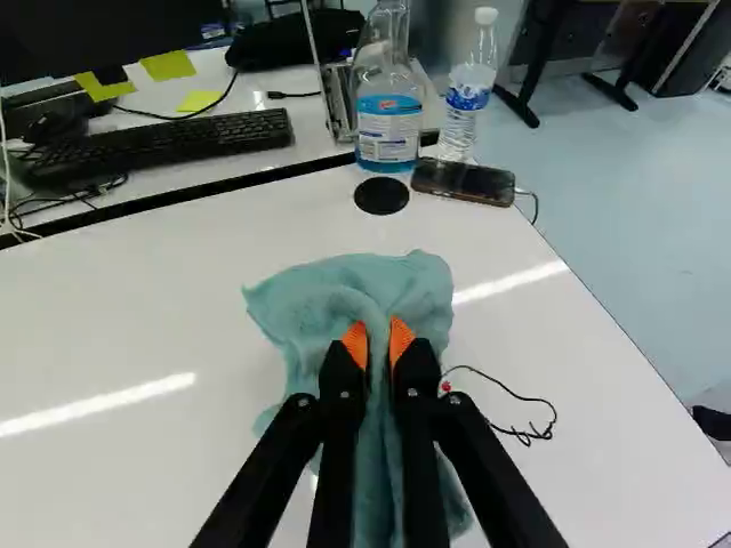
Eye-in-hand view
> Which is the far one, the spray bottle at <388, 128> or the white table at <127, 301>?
the spray bottle
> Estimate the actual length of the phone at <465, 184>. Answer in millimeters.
about 162 mm
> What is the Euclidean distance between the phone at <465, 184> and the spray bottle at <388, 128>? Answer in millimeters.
about 148 mm
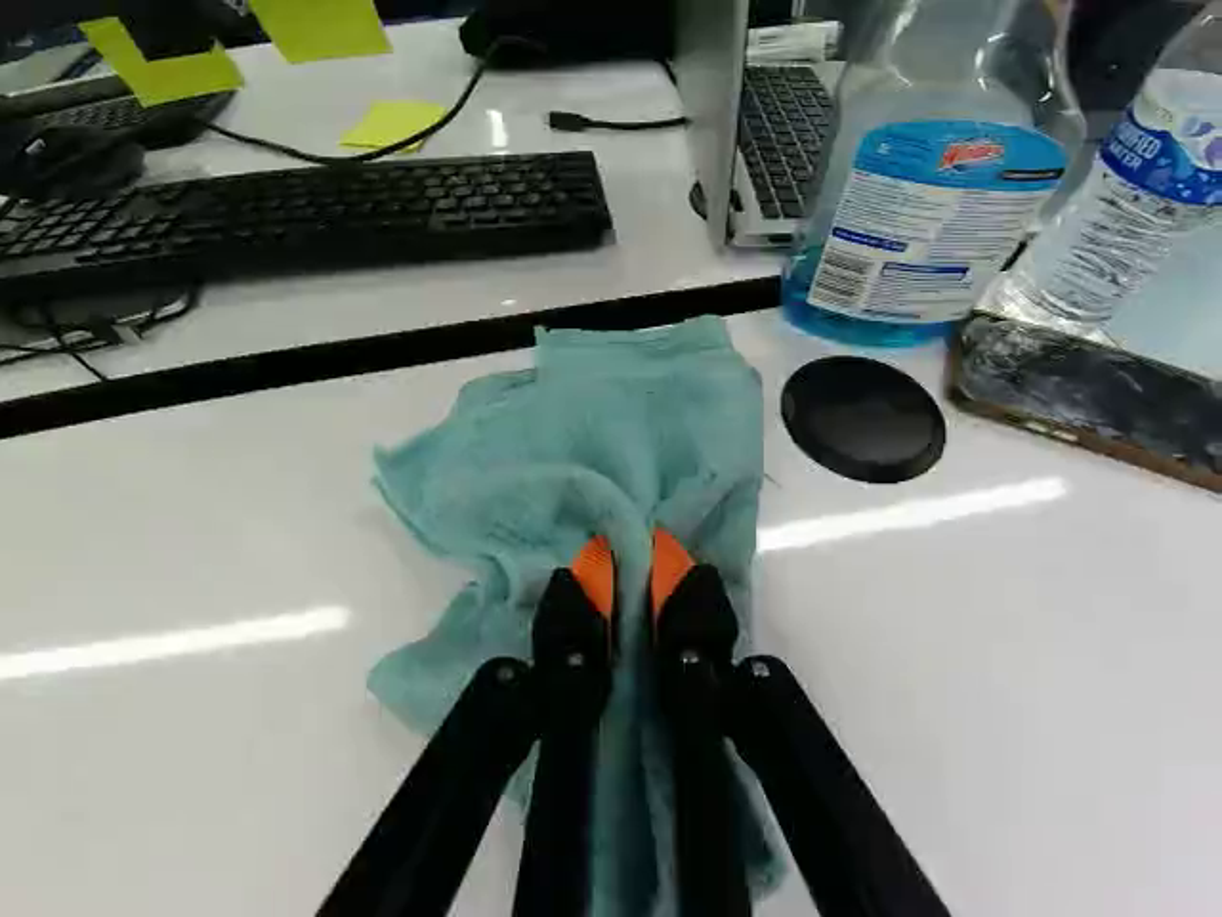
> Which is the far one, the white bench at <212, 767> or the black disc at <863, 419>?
the black disc
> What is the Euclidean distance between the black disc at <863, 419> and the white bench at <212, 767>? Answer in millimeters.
about 339 mm
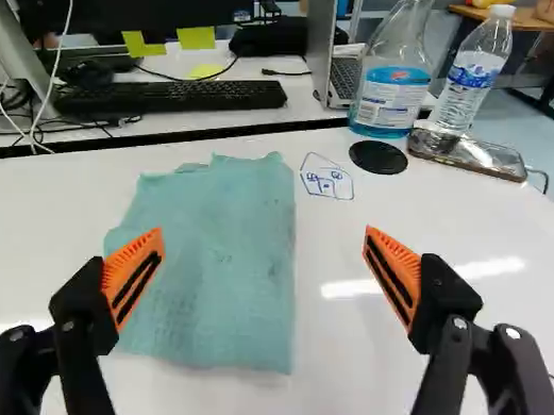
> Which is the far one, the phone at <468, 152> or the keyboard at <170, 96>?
the keyboard
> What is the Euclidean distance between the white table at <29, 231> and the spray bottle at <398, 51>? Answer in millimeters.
about 538 mm
